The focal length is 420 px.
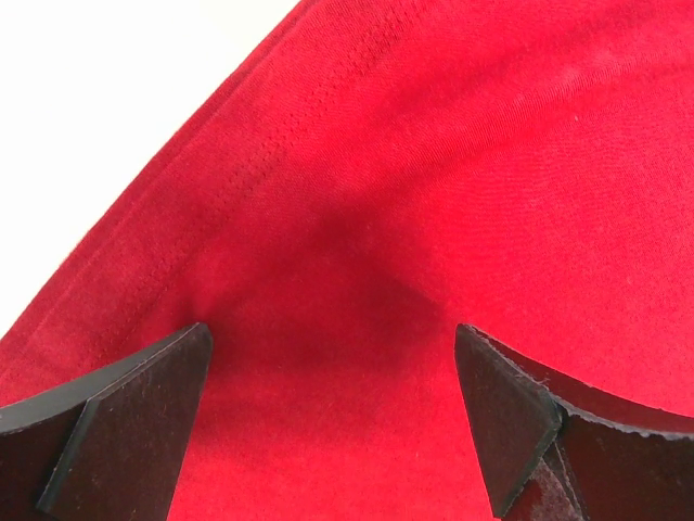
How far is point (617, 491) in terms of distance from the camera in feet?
0.199

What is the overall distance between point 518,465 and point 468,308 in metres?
0.074

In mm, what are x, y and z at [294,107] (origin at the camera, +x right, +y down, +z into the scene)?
(-18, -48, 130)

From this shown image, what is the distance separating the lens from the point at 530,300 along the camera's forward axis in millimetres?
166

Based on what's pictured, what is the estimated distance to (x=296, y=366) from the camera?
0.511ft

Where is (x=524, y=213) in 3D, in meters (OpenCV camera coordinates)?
(0.063, -0.019, 0.156)

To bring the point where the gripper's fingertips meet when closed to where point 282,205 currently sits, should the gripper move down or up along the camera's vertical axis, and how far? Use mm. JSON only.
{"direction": "up", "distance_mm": 44}

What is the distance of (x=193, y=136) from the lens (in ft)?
0.432

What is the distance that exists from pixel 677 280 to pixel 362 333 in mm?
134

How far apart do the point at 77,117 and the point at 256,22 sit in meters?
0.063

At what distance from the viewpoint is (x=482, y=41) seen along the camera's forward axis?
13.4 cm

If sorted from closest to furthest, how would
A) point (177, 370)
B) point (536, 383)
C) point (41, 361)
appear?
1. point (536, 383)
2. point (177, 370)
3. point (41, 361)

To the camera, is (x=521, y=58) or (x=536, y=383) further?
(x=521, y=58)

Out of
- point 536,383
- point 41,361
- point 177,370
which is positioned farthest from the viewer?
point 41,361

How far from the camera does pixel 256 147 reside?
0.132m

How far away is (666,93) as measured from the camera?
152 mm

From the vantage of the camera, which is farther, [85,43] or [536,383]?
[85,43]

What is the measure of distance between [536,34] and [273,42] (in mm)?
85

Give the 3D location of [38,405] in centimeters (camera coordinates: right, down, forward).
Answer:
(-6.1, 2.7, 8.0)

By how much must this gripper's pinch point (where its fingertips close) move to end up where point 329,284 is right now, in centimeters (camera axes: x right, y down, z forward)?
(-0.1, -1.7, 0.2)

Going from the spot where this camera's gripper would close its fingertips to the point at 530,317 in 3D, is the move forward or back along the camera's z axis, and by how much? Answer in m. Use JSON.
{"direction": "forward", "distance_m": 0.020}

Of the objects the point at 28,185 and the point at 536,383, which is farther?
the point at 28,185

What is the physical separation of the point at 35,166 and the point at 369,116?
106 millimetres

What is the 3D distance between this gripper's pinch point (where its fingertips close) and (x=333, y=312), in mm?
8

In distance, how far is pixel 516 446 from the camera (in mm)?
95

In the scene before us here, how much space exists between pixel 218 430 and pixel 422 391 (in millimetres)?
79

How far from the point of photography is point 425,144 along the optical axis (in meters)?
0.141
